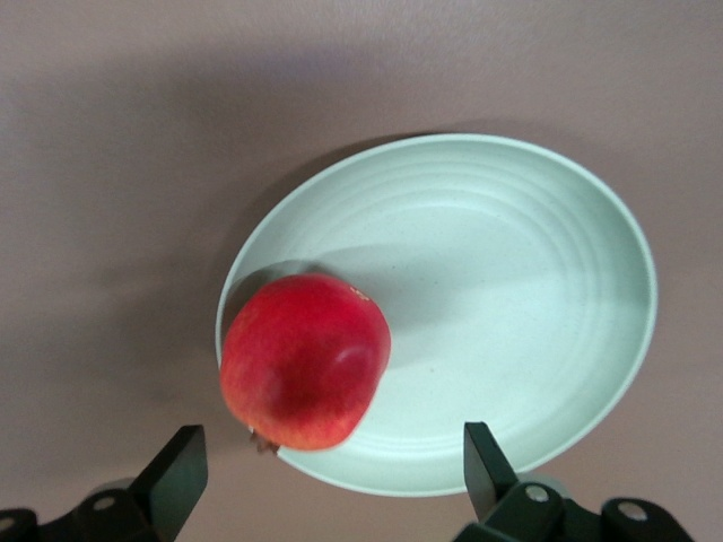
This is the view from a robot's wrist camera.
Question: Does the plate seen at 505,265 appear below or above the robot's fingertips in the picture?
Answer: above

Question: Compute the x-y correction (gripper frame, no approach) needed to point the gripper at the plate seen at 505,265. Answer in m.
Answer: 0.085 to the right / 0.056 up

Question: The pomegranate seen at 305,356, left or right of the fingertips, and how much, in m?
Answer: 0.012 to the left

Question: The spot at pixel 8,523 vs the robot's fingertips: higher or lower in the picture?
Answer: lower

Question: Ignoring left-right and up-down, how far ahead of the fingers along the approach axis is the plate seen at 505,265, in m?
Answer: 0.070

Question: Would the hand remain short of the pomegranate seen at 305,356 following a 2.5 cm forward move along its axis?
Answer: no

